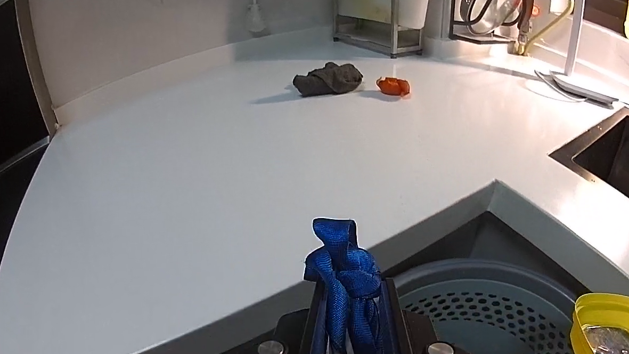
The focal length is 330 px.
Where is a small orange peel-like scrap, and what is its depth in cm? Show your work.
Position in the image: (393, 86)
Edges: (376, 84), (410, 88)
Size in the image = √((410 - 376)² + (88 - 84)²) = 34 px
Physical size ≈ 4.6 cm
Distance from the camera = focal length · physical size / size in the image = 330 · 4.6 / 34 = 44.6 cm
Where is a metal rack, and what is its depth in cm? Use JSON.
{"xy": [394, 16], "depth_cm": 52.5}
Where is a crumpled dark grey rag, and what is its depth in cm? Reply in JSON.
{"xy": [327, 79], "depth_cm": 40.6}
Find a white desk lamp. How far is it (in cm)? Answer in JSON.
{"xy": [578, 13], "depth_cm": 42.5}
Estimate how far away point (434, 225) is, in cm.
25.1
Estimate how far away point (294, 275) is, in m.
0.197
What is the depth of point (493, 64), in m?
0.595
